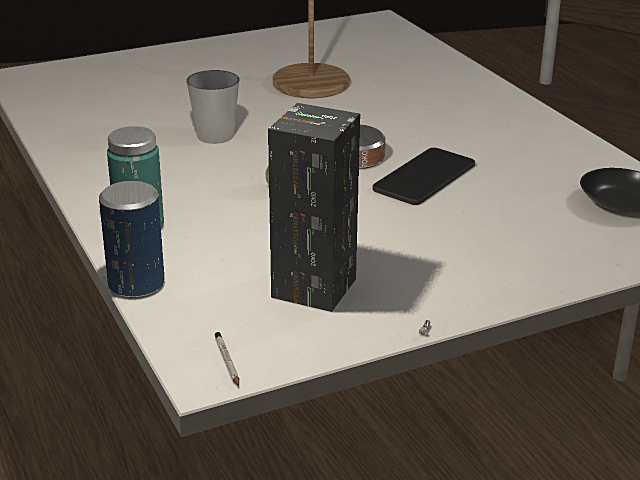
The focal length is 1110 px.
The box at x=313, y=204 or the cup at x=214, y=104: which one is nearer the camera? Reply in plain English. The closer one is the box.
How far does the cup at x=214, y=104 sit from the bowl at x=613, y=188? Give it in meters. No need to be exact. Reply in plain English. approx 0.6 metres
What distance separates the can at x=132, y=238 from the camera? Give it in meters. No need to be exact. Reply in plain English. Close to 1.2 metres.
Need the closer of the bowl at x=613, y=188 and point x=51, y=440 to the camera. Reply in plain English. The bowl at x=613, y=188, it seems.
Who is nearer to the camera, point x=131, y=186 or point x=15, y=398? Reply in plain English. Point x=131, y=186 is closer to the camera.
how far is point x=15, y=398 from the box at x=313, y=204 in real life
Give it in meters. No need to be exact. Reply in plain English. About 1.3 metres.
